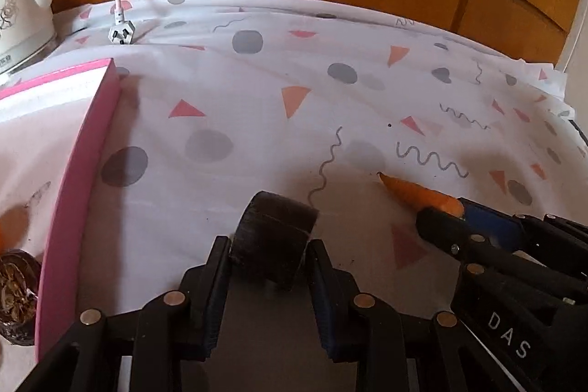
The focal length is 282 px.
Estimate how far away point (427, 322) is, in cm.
6.7
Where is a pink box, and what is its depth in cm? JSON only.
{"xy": [80, 168], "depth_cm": 12.1}
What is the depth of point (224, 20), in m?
0.32
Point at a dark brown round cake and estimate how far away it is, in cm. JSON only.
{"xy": [274, 237], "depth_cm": 10.2}
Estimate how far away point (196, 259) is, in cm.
11.9
